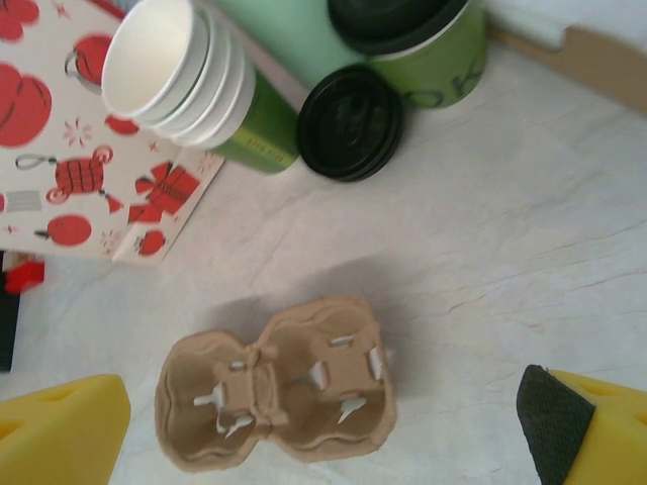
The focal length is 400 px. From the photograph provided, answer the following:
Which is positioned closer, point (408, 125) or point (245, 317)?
point (408, 125)

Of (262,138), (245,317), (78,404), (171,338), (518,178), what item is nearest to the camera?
(78,404)

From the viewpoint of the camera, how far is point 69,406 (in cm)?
7.4

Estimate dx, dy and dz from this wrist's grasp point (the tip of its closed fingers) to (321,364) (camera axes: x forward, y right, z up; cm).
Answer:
(22.4, 0.1, -6.1)

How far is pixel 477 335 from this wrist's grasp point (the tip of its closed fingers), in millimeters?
201

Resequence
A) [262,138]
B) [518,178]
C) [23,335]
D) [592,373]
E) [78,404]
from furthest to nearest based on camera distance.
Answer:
[23,335] → [262,138] → [518,178] → [592,373] → [78,404]

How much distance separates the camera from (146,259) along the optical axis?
42.8cm

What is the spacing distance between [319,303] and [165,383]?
6.56 inches

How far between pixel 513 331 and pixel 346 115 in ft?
0.68

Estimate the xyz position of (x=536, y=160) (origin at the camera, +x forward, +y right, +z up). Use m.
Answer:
(0.264, 0.146, 0.056)

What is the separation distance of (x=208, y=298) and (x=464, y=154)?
0.27 m

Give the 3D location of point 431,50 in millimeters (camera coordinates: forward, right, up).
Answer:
(219, 62, 108)

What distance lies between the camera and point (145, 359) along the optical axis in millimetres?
431

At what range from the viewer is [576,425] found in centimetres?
7.4

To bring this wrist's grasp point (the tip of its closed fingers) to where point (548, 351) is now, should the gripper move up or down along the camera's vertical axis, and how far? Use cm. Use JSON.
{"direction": "down", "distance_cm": 3.0}

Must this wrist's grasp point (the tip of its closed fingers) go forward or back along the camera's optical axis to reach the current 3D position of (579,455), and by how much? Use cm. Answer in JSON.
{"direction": "back", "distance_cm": 1.9}

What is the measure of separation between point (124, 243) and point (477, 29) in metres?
0.35

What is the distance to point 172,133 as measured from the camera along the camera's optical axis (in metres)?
0.27

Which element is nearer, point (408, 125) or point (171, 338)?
point (408, 125)

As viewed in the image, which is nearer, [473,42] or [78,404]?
[78,404]

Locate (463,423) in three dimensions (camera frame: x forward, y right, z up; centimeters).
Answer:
(25.7, 9.4, -11.7)

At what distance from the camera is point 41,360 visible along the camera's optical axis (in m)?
0.54

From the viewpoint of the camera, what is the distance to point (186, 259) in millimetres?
426

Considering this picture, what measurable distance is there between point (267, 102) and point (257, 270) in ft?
0.50

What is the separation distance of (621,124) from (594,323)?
12.4 cm

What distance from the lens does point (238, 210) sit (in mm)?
400

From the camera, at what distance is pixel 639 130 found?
0.24 meters
